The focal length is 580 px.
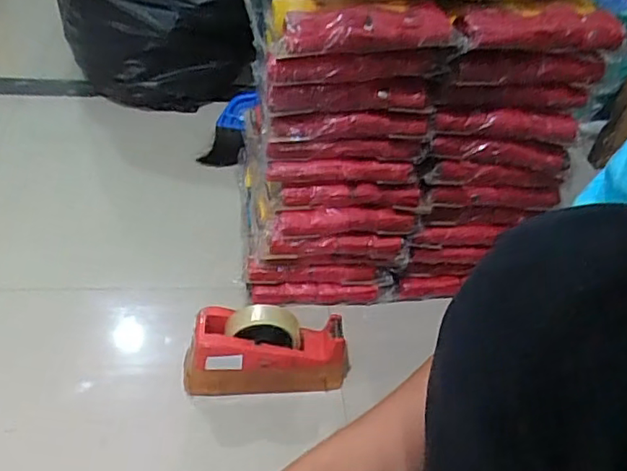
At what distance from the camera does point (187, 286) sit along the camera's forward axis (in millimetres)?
886

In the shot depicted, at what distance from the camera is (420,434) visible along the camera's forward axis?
0.470 metres

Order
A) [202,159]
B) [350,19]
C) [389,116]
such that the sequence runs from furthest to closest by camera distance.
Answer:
[202,159] → [389,116] → [350,19]

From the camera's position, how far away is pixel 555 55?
0.671m

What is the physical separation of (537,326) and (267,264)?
0.524m

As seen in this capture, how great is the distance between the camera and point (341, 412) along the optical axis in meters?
0.748

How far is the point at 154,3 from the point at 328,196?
1.873ft

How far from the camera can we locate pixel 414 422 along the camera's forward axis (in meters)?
0.472

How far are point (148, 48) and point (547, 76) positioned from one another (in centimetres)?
75.6

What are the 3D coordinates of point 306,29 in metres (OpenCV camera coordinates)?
(-0.008, -0.213, 0.600)

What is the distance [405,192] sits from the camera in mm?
775

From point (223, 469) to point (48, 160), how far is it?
0.765 m

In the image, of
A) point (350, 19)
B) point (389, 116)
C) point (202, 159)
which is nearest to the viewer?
point (350, 19)

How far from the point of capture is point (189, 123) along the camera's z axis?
4.030ft

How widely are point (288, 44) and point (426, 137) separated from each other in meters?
0.220

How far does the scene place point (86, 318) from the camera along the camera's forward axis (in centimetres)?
79.4

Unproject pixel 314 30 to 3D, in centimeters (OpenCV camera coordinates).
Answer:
(0.1, -21.2, 60.2)

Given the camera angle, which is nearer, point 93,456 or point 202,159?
point 93,456

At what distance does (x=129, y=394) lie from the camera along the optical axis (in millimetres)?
730

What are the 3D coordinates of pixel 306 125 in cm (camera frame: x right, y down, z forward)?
(-0.9, -13.3, 69.9)

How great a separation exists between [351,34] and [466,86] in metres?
0.159

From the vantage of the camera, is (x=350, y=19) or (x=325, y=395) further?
(x=325, y=395)
